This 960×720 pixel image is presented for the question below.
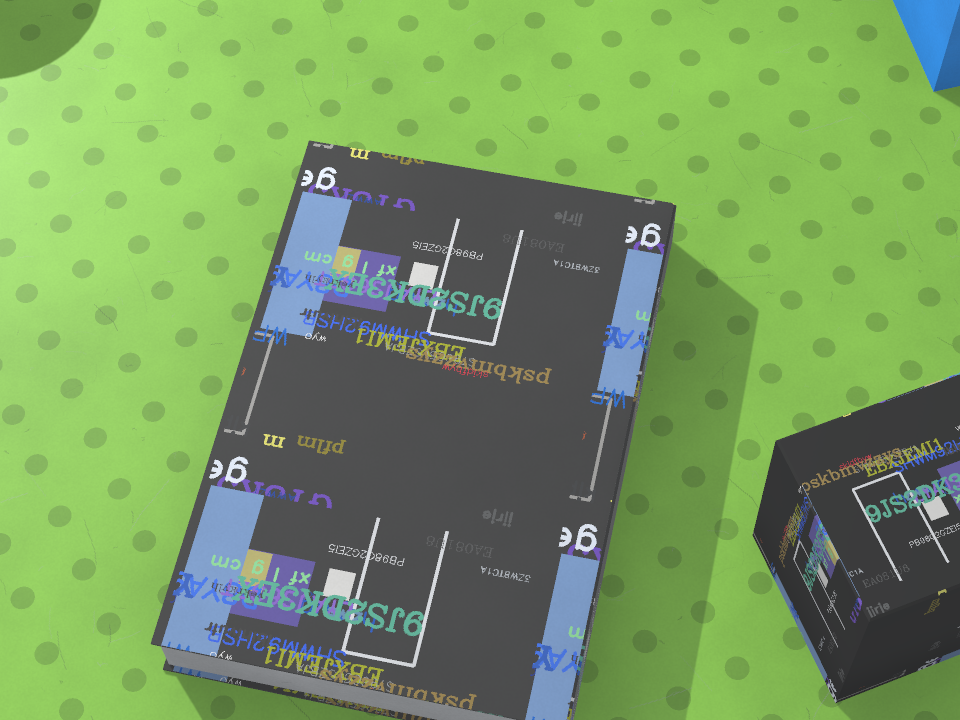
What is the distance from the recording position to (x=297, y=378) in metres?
0.677

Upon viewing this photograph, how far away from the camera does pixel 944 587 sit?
0.584m

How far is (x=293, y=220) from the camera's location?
707mm

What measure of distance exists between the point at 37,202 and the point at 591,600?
262 millimetres

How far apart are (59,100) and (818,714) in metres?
0.363

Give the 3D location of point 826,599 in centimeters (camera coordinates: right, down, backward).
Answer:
(10.6, 7.3, -61.4)

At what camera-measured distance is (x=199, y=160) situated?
29.51 inches

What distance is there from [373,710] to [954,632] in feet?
0.607

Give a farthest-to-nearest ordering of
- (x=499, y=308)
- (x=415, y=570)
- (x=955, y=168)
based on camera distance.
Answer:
(x=955, y=168), (x=499, y=308), (x=415, y=570)

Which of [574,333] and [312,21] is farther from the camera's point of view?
[312,21]

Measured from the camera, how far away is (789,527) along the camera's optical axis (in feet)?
2.053

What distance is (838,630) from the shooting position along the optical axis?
0.613 metres

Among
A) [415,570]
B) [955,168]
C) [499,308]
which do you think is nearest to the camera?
[415,570]

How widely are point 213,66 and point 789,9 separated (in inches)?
8.79

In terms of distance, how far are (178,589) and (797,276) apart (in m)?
0.247

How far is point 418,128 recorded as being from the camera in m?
0.754

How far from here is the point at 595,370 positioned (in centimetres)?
67.6

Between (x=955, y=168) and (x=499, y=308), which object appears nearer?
(x=499, y=308)

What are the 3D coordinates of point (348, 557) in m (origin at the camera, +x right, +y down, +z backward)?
(-0.042, 0.063, -0.645)

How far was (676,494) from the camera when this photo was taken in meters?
0.680

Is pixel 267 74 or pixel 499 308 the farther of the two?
pixel 267 74

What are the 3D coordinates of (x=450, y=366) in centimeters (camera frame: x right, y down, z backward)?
(-1.0, 0.2, -67.8)

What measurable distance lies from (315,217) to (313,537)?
0.401 ft
